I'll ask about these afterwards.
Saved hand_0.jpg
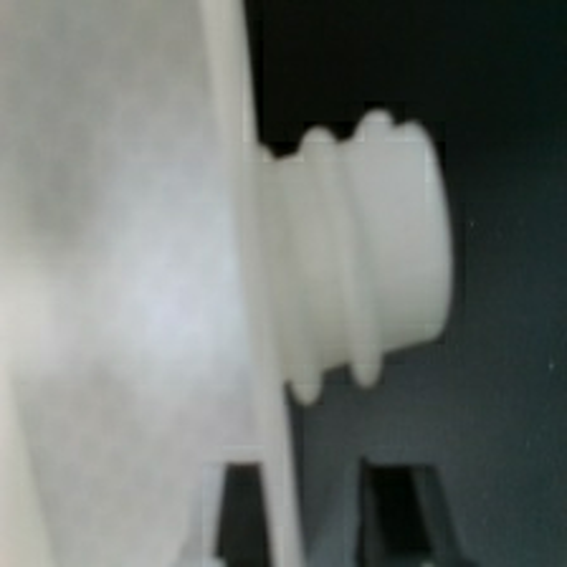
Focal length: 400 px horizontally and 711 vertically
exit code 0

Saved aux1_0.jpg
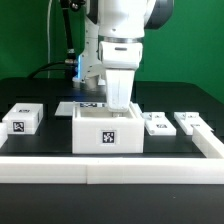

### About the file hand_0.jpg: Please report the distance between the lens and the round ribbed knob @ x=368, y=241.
3.2 inches

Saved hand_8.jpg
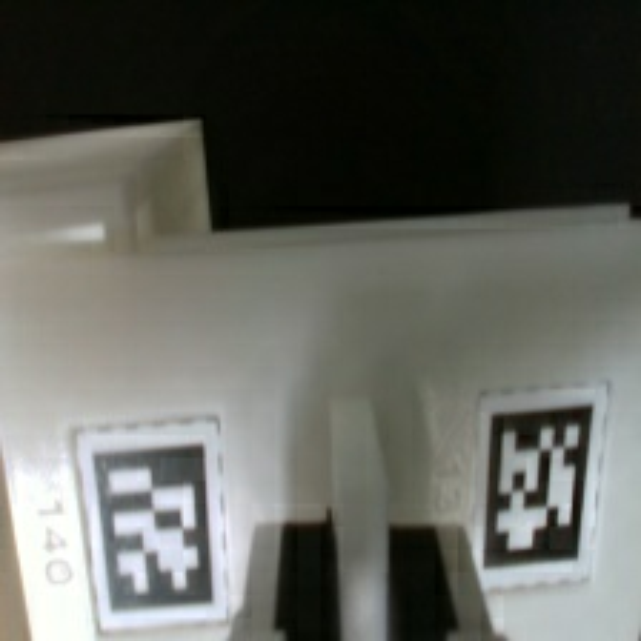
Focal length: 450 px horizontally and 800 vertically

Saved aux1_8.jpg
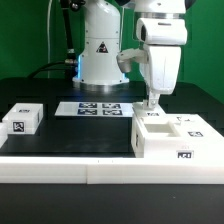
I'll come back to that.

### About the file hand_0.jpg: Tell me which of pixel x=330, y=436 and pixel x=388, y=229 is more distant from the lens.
Pixel x=330, y=436

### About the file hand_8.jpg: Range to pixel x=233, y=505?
3.2 inches

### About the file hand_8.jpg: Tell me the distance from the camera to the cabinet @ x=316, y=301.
3.0 inches

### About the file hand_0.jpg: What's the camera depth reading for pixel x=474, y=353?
4.3 inches

